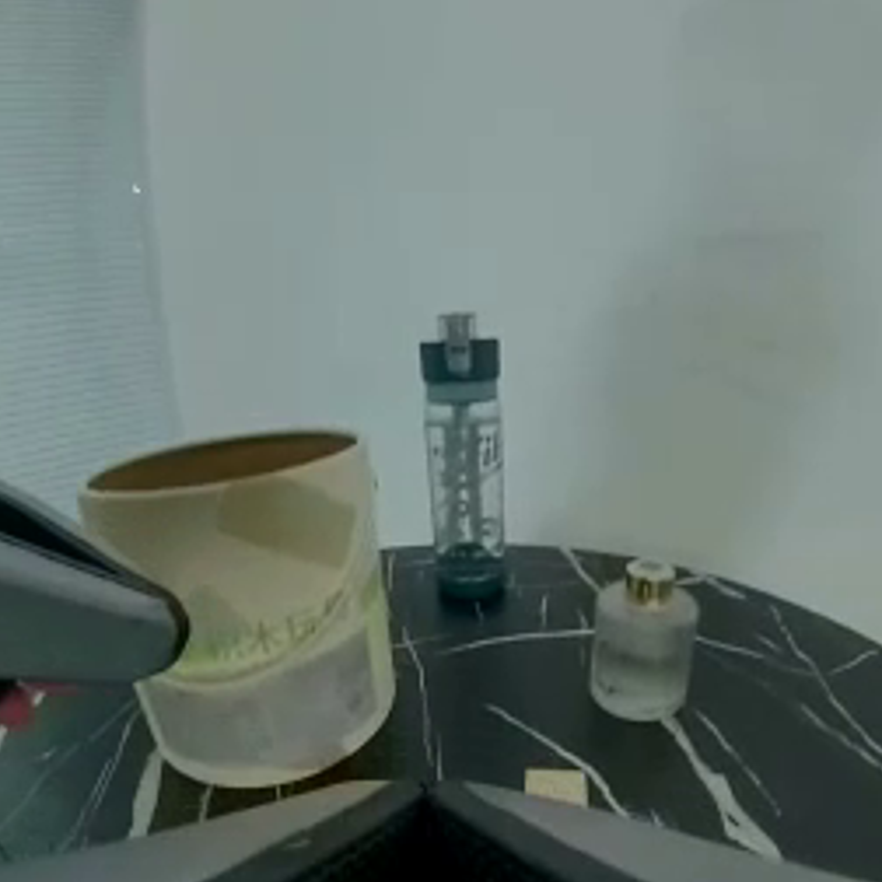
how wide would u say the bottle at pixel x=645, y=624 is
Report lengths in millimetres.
approximately 64 millimetres
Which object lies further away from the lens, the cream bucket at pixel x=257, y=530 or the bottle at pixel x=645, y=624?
the bottle
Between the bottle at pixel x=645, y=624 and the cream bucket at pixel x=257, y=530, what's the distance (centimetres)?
approximately 23.1 centimetres
